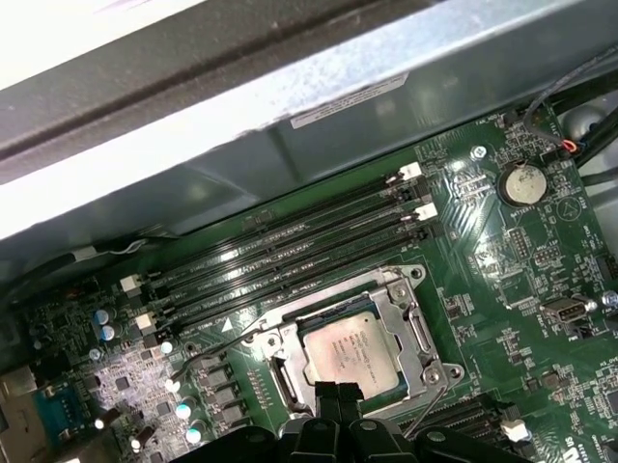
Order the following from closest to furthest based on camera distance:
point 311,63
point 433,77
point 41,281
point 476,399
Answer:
1. point 311,63
2. point 433,77
3. point 41,281
4. point 476,399

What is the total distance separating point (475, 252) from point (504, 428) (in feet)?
0.28

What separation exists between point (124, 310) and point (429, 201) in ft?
0.56

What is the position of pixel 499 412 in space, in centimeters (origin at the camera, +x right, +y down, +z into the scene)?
(9.3, 8.4, 18.2)

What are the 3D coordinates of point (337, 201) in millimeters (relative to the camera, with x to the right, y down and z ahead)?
(15, -19, 197)

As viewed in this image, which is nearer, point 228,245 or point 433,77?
point 433,77

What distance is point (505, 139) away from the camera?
0.638 ft

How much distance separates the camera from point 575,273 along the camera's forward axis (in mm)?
194

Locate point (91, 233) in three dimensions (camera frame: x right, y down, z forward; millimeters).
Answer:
(-80, -1, 141)

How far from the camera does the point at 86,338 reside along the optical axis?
0.21 m

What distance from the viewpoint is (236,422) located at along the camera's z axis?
7.82 inches

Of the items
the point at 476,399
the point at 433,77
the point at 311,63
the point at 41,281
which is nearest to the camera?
the point at 311,63

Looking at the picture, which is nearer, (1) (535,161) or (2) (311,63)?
(2) (311,63)

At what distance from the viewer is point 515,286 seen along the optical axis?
19.6cm

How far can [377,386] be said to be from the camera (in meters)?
0.19

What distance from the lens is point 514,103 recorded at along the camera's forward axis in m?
0.19

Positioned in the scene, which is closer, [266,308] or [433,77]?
[433,77]

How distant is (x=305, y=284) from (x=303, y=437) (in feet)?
0.34

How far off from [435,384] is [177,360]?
5.32 inches

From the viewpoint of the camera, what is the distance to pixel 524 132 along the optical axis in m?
0.19

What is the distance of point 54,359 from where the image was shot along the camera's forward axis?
7.85 inches

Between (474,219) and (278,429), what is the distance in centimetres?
15.1

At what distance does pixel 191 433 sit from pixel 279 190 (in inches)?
5.26
